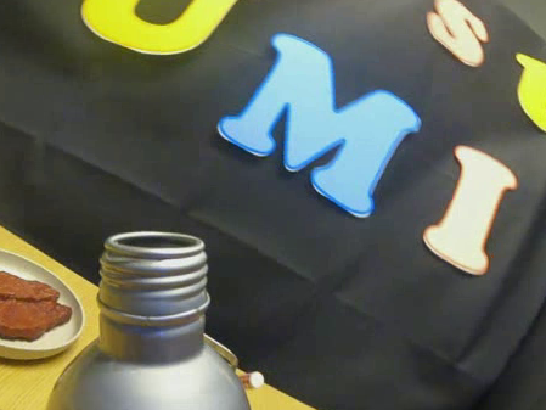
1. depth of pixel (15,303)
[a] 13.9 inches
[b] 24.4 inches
[a]
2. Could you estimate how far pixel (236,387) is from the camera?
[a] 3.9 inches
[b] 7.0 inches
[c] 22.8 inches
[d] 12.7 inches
[a]
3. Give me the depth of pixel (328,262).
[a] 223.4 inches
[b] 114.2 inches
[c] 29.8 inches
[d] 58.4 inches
[c]
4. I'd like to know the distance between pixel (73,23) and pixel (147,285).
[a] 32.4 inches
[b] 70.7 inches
[a]
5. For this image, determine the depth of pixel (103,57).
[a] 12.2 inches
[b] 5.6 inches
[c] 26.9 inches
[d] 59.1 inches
[c]
